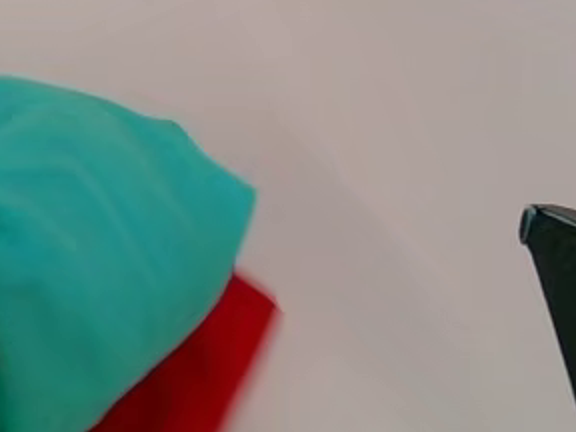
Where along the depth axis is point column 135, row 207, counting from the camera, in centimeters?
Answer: 13.1 cm.
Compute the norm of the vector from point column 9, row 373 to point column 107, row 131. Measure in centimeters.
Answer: 4.6 cm.
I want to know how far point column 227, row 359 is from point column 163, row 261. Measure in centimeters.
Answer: 5.4 cm.
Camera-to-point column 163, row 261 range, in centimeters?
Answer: 13.6 cm.
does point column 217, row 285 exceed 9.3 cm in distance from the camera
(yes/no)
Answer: Yes.
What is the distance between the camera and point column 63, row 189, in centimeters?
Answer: 11.7 cm.
